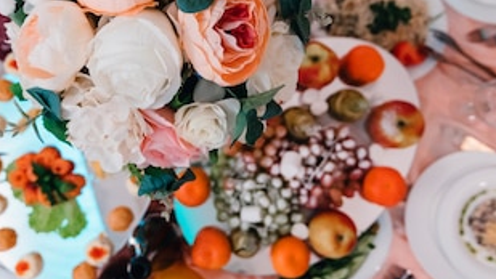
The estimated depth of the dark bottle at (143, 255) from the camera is 1.46m.
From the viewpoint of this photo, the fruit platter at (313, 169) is 1.45m away.
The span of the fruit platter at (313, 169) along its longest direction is 0.43m.
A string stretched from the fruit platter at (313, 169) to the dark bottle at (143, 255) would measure 0.31m.
